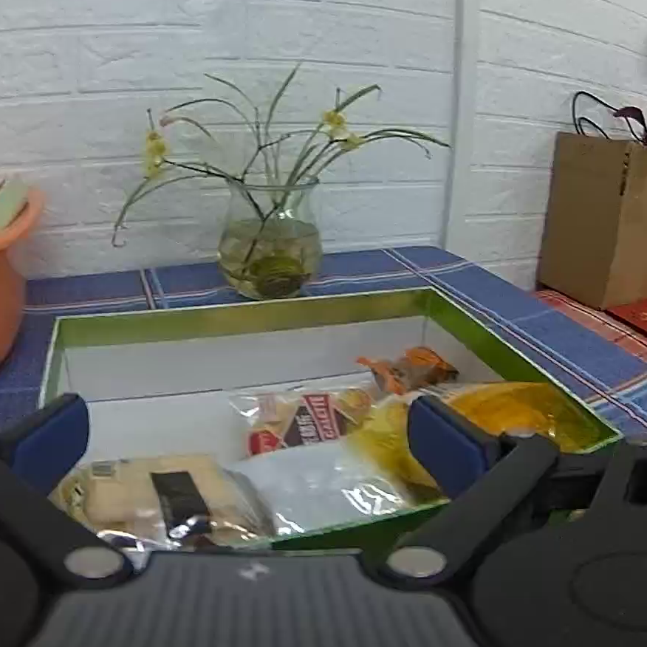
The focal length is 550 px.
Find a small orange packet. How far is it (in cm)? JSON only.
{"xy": [411, 368], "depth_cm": 34.1}
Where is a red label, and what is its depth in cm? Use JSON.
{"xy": [300, 419], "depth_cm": 29.8}
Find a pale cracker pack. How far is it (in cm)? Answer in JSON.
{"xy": [159, 498], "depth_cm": 18.6}
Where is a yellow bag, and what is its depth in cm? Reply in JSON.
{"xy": [492, 405], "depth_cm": 21.2}
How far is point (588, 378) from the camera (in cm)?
39.5
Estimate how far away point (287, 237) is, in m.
0.542
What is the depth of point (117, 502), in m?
0.181
